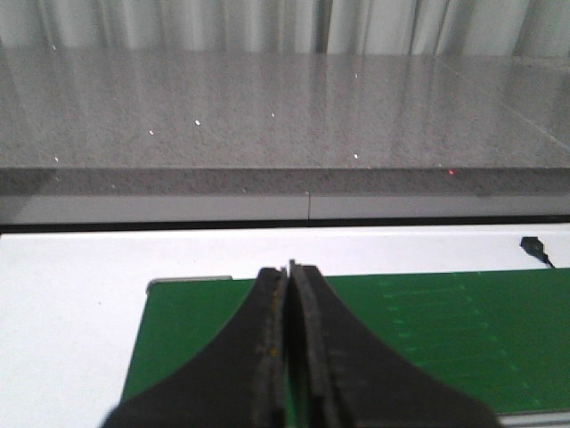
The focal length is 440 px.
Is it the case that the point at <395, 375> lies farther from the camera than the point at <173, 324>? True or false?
false
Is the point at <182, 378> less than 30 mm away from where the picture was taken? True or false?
false
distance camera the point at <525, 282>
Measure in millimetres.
428
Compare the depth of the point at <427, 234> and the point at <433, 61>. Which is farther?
point at <433, 61>
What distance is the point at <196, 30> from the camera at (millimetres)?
1088
